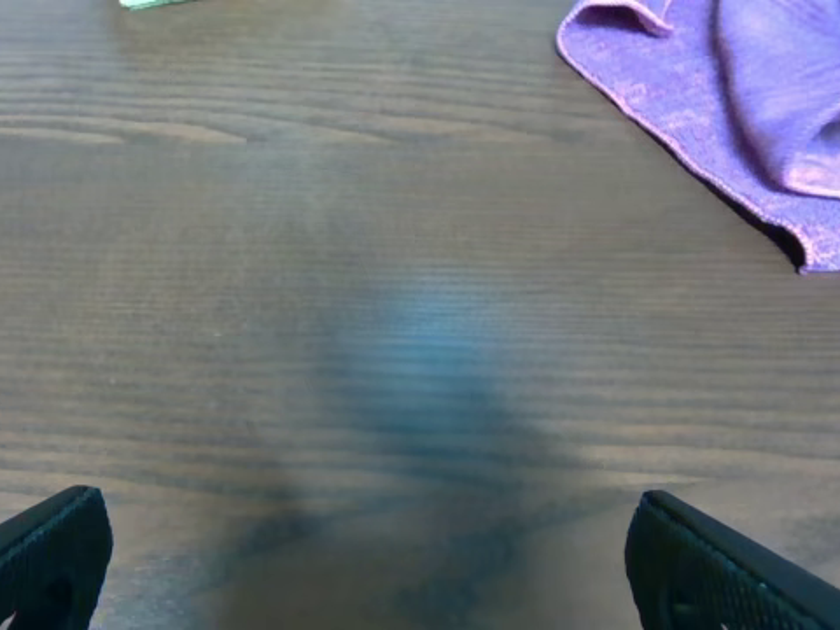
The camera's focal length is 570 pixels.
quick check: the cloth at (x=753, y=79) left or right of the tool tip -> Right.
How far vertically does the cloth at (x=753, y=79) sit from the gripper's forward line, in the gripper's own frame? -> Up: 5.3 cm.
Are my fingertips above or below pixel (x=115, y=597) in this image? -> Above.
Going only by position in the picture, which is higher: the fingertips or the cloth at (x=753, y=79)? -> The cloth at (x=753, y=79).
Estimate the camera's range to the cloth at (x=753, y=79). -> 30.0 cm.
